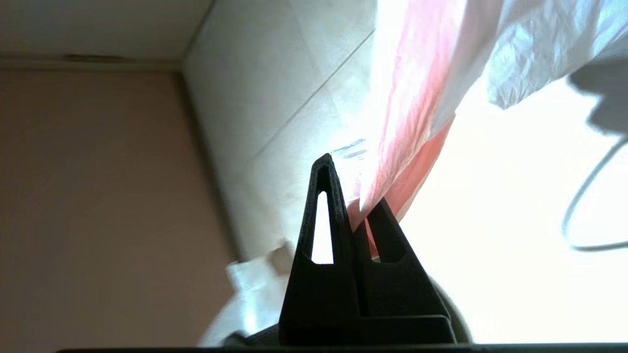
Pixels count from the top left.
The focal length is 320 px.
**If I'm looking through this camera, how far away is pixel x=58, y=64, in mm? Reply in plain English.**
The estimated depth of pixel x=58, y=64 from the camera is 942 millimeters.

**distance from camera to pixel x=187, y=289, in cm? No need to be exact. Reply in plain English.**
The camera is separated from pixel x=187, y=289 by 91 centimeters.

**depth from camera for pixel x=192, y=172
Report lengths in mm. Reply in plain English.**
Pixel x=192, y=172 lies at roughly 1063 millimeters from the camera.

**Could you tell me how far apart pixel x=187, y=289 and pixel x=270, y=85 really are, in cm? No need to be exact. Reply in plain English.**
Measured in 3D, the distance from pixel x=187, y=289 to pixel x=270, y=85 is 63 centimeters.

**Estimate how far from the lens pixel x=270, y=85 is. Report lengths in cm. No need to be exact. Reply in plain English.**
Pixel x=270, y=85 sits 78 centimeters from the camera.

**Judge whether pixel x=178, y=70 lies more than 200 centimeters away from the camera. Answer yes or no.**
No

